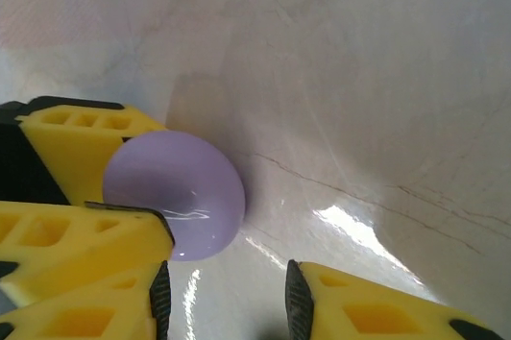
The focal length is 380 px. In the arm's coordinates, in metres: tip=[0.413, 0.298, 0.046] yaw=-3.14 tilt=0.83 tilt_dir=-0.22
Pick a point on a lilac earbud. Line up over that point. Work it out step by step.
Lilac earbud: at (171, 172)
Spot straight below the gripper: (305, 233)
Error right in the picture ≈ -0.030 m
Error up in the picture ≈ 0.019 m
Picture right, in the arm's axes = (cos(yaw), sin(yaw)) = (cos(-3.14), sin(-3.14)) = (-1.000, -0.002)
Picture up, in the arm's axes = (-sin(yaw), cos(yaw)) = (0.002, -1.000)
Move = error right · picture right + error up · picture up = -0.030 · (-1.000, -0.002) + 0.019 · (0.002, -1.000) = (0.030, -0.019) m
New position = tip + move = (0.413, 0.298) + (0.030, -0.019) = (0.443, 0.279) m
Distance to move = √(0.030² + (-0.019)²) = 0.036 m
Lined up before moving (within 0.02 m)? 0.036 ≥ 0.02, so no
